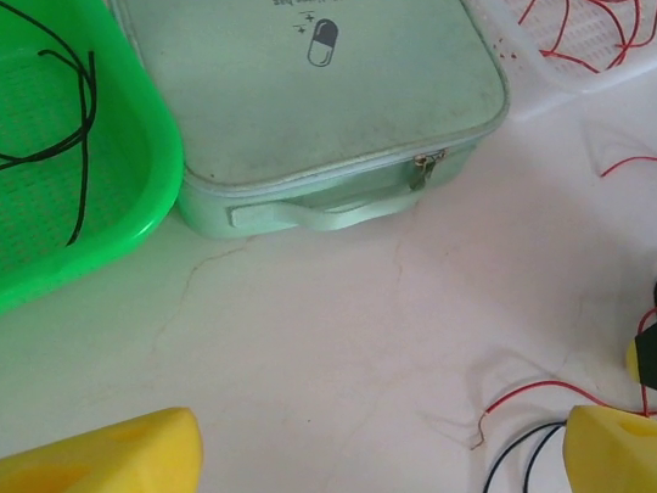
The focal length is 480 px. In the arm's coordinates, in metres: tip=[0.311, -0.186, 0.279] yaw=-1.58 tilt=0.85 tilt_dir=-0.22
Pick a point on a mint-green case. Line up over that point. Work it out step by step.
Mint-green case: pixel (331, 90)
Going straight down, the gripper lands at: (299, 440)
Offset right in the picture ≈ 0.006 m
Offset up in the picture ≈ 0.224 m
Picture right, in the arm's axes = (cos(yaw), sin(yaw)) = (cos(-1.58), sin(-1.58)) = (-0.009, -1.000)
Picture up, in the arm's axes = (-sin(yaw), cos(yaw)) = (1.000, -0.009)
Move = offset right × picture right + offset up × picture up = 0.006 × (-0.009, -1.000) + 0.224 × (1.000, -0.009) = (0.224, -0.008) m
Target = tip + move = (0.311, -0.186) + (0.224, -0.008) = (0.535, -0.194) m
Length of the move = √(0.224² + (-0.008)²) = 0.224 m
Lined up already (within 0.02 m)? 0.224 ≥ 0.02, so no
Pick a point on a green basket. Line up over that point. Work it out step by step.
Green basket: pixel (34, 102)
Going straight down, the gripper lands at: (299, 440)
Offset right in the picture ≈ -0.214 m
Offset up in the picture ≈ 0.243 m
Picture right, in the arm's axes = (cos(yaw), sin(yaw)) = (cos(-1.58), sin(-1.58)) = (-0.009, -1.000)
Picture up, in the arm's axes = (-sin(yaw), cos(yaw)) = (1.000, -0.009)
Move = offset right × picture right + offset up × picture up = -0.214 × (-0.009, -1.000) + 0.243 × (1.000, -0.009) = (0.245, 0.212) m
Target = tip + move = (0.311, -0.186) + (0.245, 0.212) = (0.556, 0.026) m
Length of the move = √(0.245² + 0.212²) = 0.324 m
Lined up already (within 0.02 m)? 0.324 ≥ 0.02, so no
